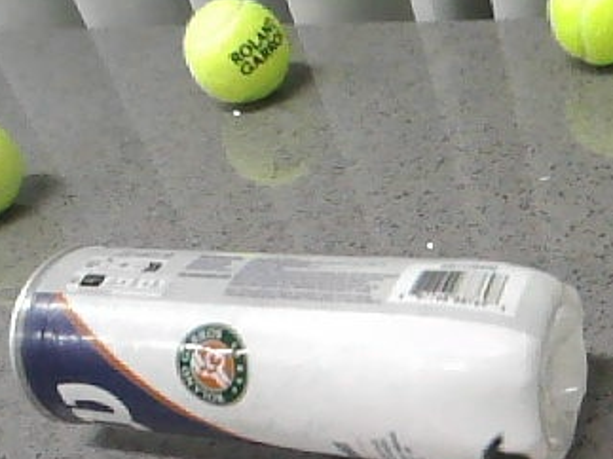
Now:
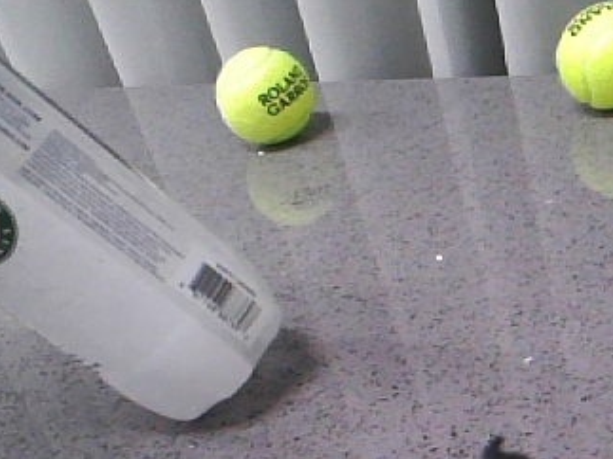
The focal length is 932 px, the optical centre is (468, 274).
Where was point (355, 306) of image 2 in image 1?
hidden
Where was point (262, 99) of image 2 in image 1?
[234, 58]
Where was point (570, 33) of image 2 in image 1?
out of view
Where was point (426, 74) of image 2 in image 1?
[407, 17]
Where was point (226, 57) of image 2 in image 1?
[195, 6]
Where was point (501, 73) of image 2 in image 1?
[487, 15]
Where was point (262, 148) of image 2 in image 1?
[238, 108]
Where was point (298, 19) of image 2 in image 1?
out of view
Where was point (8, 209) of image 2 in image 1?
moved
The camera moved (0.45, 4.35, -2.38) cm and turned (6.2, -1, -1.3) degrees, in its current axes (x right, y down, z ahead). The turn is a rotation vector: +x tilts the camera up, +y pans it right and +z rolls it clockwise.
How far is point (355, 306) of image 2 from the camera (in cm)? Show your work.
In image 1: hidden, so can't triangulate
Depth by eye ≈ 45.7 cm
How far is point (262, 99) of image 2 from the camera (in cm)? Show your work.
In image 1: (234, 58)
Lens distortion: small
Corrected for the turn = (234, 58) rotated by (-6.2, 1, 1.3) degrees = (259, 158)
Parallax in y = 158 − 99 = 59 px
Pixels from centre = 158 − 274 = -116 px
Depth = (focal length × move down − pixels from centre × move ahead) / parallax = (932 × 4.35 − (-116) × (-2.38)) / 59 = (4054.2 − 276.08) / 59 = 3778.12 / 59 = 64.0 cm
